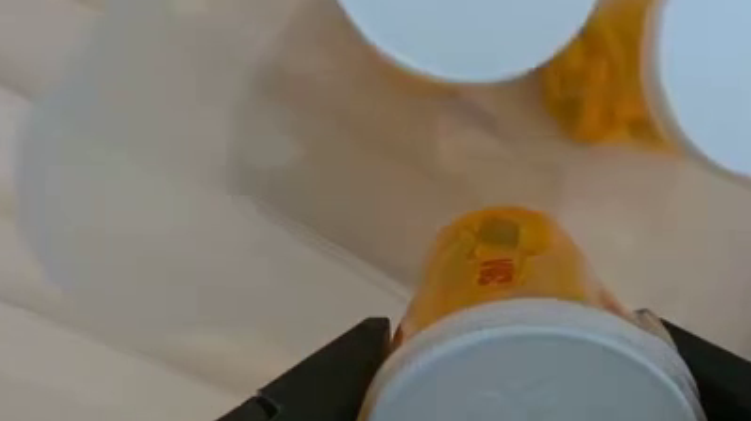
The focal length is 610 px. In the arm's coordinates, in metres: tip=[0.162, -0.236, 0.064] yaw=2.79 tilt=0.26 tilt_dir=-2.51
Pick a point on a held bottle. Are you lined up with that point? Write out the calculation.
Held bottle: at (527, 412)
Spot straight below the gripper: (523, 338)
Offset right in the image ~ -0.009 m
Offset up in the image ~ 0.003 m
Image right, in the arm's axes = (cos(yaw), sin(yaw)) = (cos(2.79), sin(2.79)) = (-0.939, 0.344)
Image up, in the arm's axes = (-sin(yaw), cos(yaw)) = (-0.344, -0.939)
Move = offset right * image right + offset up * image up = -0.009 * (-0.939, 0.344) + 0.003 * (-0.344, -0.939) = (0.007, -0.006) m
Target = tip + move = (0.162, -0.236) + (0.007, -0.006) = (0.169, -0.242) m
Distance to move = sqrt(0.007**2 + (-0.006)**2) = 0.009 m
Lined up (within 0.02 m)? 0.009 < 0.02, so yes
